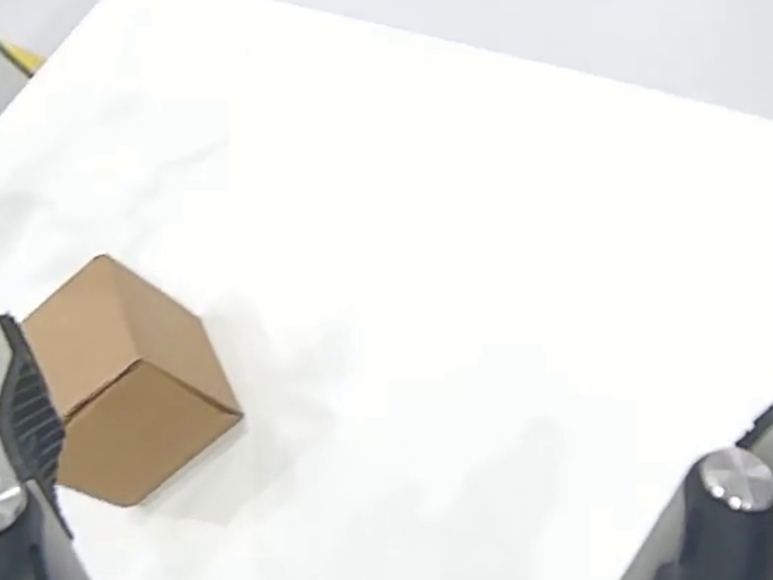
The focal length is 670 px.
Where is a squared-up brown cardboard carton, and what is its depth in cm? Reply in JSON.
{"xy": [136, 384], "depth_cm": 30.7}
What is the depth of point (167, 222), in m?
0.467
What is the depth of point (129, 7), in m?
0.652
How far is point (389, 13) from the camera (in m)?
1.426
